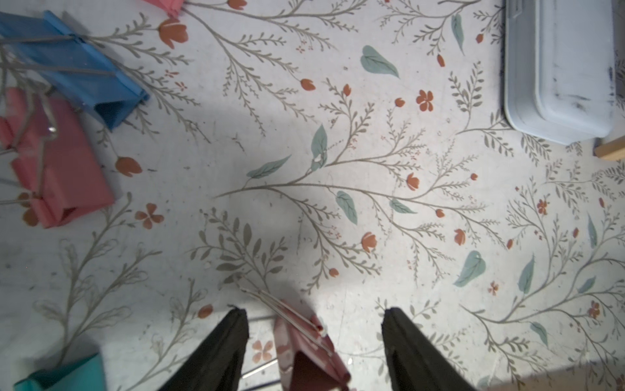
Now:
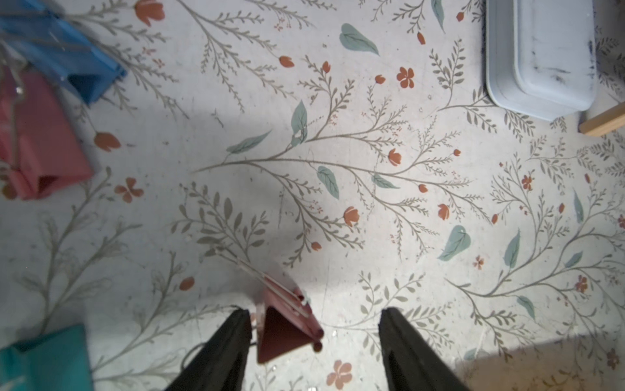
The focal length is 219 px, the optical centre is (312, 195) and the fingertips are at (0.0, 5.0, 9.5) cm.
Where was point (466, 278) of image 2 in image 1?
[481, 304]
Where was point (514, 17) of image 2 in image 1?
[535, 43]
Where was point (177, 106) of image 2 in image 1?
[199, 130]
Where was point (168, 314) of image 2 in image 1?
[186, 342]
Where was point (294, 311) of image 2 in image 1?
[312, 344]
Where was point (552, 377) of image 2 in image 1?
out of view
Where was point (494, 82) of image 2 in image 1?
[512, 105]
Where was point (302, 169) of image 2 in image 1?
[321, 194]
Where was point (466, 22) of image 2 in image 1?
[486, 44]
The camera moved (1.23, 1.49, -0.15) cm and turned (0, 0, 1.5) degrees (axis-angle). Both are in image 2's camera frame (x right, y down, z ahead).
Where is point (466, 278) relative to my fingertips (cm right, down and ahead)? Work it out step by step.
Match in image 1: (481, 304)
Lens distortion: small, but non-square pixels can throw off triangulation
Depth by eye: about 16.9 cm
Right of the camera: about 11.9 cm
Down from the camera: about 6.0 cm
Offset = (right, down, depth) - fingertips = (11.9, 6.0, 16.9) - (0.0, 5.0, 9.5) = (11.9, 1.0, 7.4) cm
Between the fingers? no
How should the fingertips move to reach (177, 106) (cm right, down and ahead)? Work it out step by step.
Match in image 1: (199, 130)
Lens distortion: small
Corrected for the turn = (199, 130) rotated by (0, 0, -1.5) degrees = (197, 133)
Disparity in y = 133 - 106 = 27 px
Pixels from centre = 133 - 195 = -62 px
Depth = (focal length * move down - pixels from centre * move ahead) / disparity = (219 * 1.49 - (-62) * (-0.15)) / 27 = (326.31 - 9.3) / 27 = 317.01 / 27 = 11.7 cm
Right of the camera: about -7.2 cm
Down from the camera: about -4.4 cm
Offset = (right, down, depth) - fingertips = (-7.2, -4.4, 11.7) - (0.0, 5.0, 9.5) = (-7.2, -9.4, 2.2) cm
Between the fingers? no
